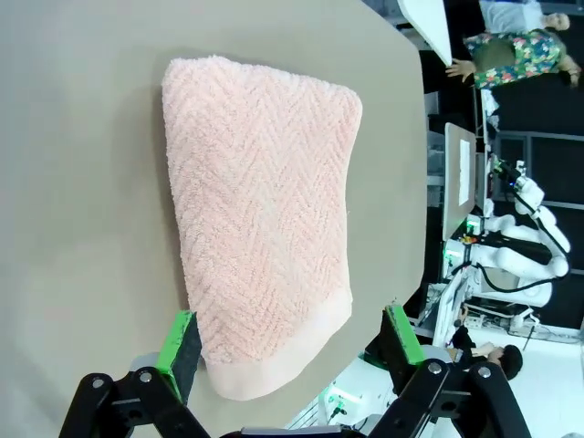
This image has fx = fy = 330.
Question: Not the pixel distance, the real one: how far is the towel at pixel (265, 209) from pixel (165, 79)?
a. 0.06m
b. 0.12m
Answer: b

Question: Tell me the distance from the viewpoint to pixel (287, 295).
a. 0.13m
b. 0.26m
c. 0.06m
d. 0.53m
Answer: b

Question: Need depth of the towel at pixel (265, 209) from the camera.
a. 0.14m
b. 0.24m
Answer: b

